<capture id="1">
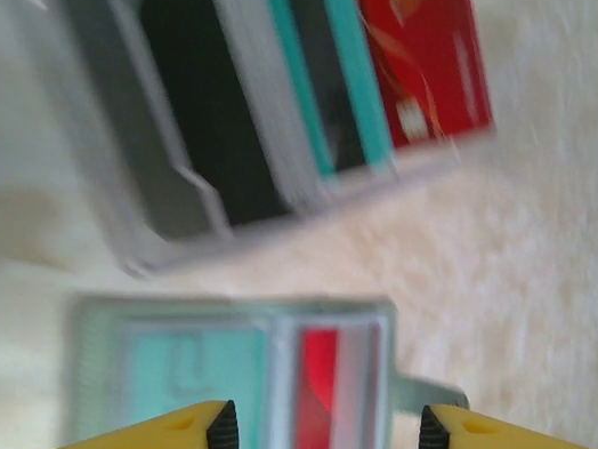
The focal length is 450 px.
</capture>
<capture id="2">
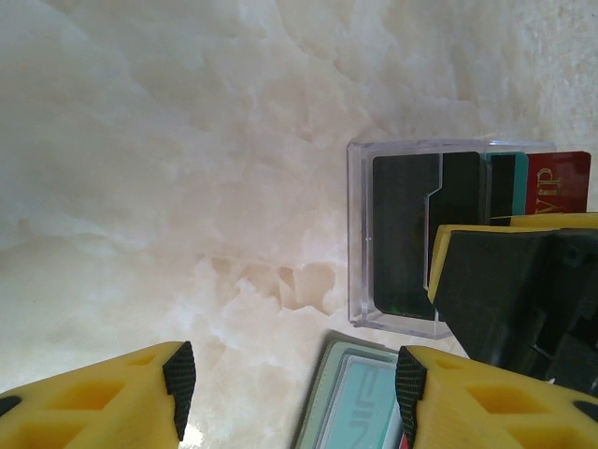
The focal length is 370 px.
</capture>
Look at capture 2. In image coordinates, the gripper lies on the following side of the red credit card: left.
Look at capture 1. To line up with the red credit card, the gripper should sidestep right.
